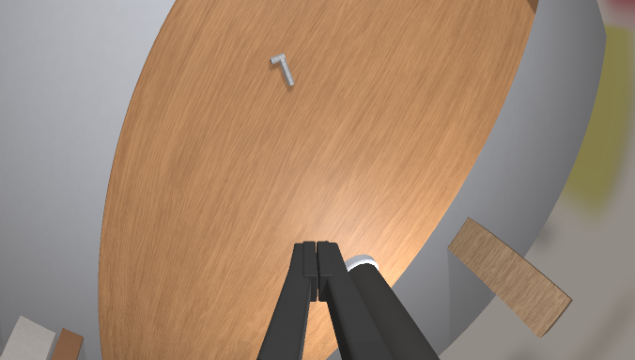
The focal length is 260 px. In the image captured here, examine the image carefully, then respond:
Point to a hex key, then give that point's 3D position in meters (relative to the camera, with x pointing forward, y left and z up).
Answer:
(284,67), at (0.321, 0.042, 0.148)

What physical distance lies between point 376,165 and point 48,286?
93.65 inches

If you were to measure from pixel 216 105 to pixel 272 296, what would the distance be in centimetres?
37.0

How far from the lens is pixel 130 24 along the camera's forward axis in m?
0.850

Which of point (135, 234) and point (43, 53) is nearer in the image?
point (135, 234)

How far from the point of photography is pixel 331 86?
35.9 cm

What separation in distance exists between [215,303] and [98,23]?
133.9 centimetres

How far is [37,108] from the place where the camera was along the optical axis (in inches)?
30.64

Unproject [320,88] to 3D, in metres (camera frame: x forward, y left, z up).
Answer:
(0.356, -0.005, 0.128)

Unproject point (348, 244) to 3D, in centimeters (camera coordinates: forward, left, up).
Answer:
(48.5, -5.8, -12.2)

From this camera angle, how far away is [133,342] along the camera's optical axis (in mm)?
428

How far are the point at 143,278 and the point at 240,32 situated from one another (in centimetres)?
43.6

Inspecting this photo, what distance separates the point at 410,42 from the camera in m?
0.367

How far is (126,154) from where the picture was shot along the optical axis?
30.0 centimetres

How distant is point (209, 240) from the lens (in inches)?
15.41

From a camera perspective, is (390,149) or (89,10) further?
(89,10)

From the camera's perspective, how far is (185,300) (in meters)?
0.423
